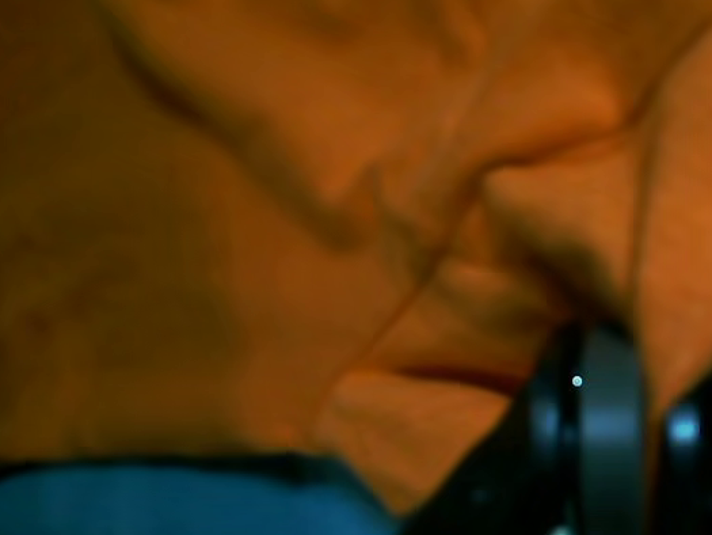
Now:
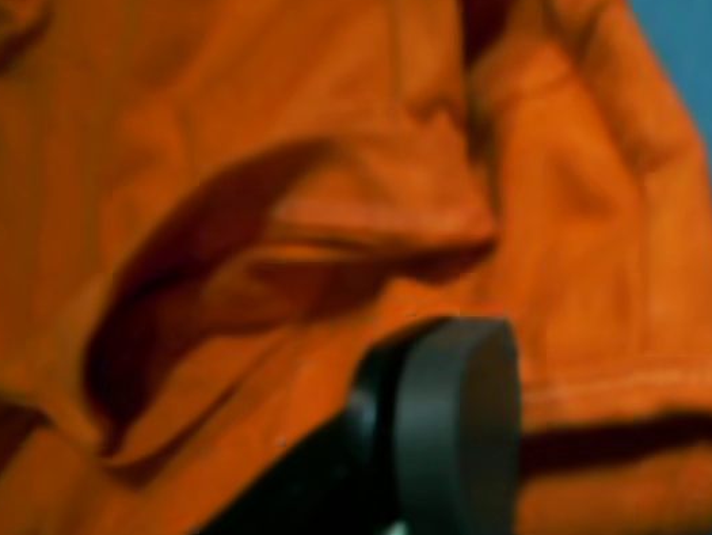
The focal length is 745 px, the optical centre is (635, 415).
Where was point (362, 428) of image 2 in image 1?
on the gripper
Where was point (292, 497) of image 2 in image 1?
on the gripper
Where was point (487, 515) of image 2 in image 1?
on the gripper
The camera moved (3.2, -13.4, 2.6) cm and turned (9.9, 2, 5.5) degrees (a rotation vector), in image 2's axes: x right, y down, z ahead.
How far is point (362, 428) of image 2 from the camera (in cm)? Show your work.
In image 1: it moves with the camera, so can't triangulate
Depth ≈ 8.4 cm
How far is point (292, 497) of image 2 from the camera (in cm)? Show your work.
In image 1: it moves with the camera, so can't triangulate
Depth ≈ 7.9 cm
